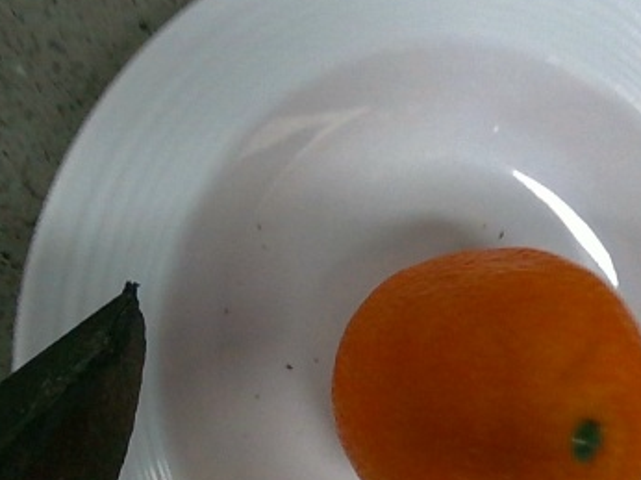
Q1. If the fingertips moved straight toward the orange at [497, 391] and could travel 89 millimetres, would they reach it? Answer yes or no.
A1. Yes.

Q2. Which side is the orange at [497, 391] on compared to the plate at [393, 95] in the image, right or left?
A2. Right.

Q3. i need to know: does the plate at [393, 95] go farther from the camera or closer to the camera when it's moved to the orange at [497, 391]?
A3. Closer.

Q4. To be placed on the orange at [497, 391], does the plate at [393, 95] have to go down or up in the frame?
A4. Down.

